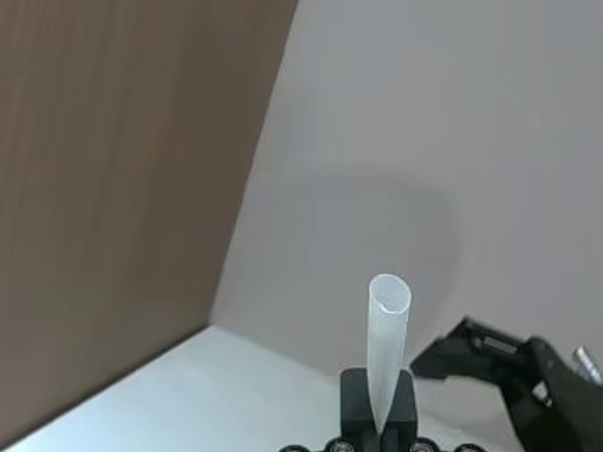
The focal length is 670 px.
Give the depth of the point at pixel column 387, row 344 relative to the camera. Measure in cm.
Roughly 14.9cm.
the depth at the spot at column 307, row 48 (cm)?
Roughly 72.8cm.
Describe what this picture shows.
A translucent white tapered tube stands upright between dark gripper jaws, with a black mechanical part to the right and plain grey, white and brown surfaces behind.
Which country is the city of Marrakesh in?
Morocco
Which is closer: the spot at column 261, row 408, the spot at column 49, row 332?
The spot at column 49, row 332.
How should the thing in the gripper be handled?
Hold it gently but steadily so that it doesn't get squashed or slip out.
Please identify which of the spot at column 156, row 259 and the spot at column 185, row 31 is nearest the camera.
The spot at column 185, row 31.
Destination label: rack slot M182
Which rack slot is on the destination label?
The label gives rack slot M182.
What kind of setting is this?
It looks like a plain corner with a brown wood-grain panel, a grey surface and a white surface.
